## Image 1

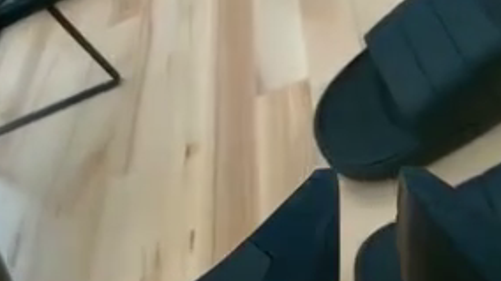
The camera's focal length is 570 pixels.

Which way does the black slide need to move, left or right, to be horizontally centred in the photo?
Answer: Left.
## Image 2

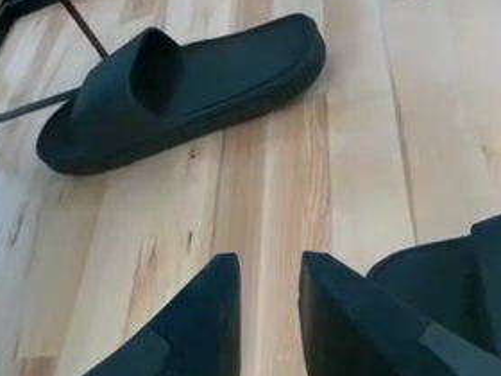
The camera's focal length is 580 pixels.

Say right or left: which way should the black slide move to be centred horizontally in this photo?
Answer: Right.
